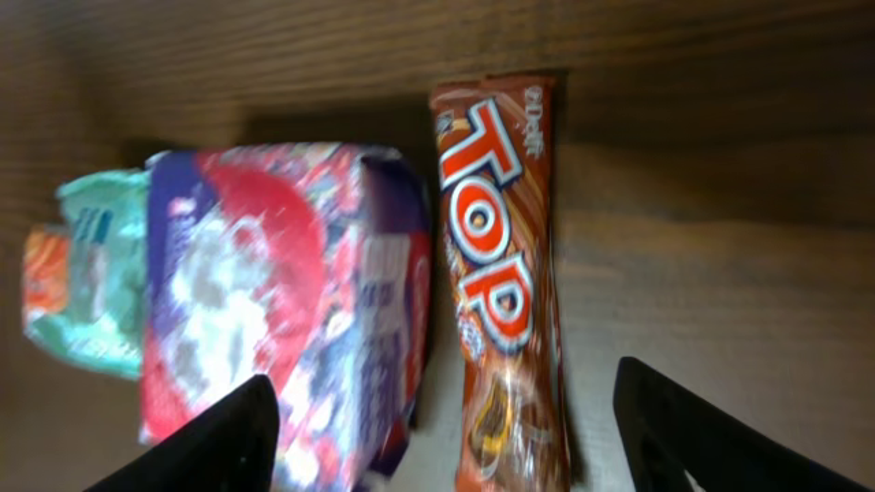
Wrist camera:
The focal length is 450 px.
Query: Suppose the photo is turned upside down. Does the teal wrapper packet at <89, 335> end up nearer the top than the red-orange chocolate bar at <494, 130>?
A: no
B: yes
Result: B: yes
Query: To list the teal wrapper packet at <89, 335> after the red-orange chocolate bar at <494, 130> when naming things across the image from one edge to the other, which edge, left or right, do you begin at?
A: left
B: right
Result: B: right
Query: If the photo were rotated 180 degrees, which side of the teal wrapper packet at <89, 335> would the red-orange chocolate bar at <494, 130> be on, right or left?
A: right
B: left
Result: B: left
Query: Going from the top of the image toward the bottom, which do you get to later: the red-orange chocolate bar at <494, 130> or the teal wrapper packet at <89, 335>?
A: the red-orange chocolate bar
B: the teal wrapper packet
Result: B: the teal wrapper packet
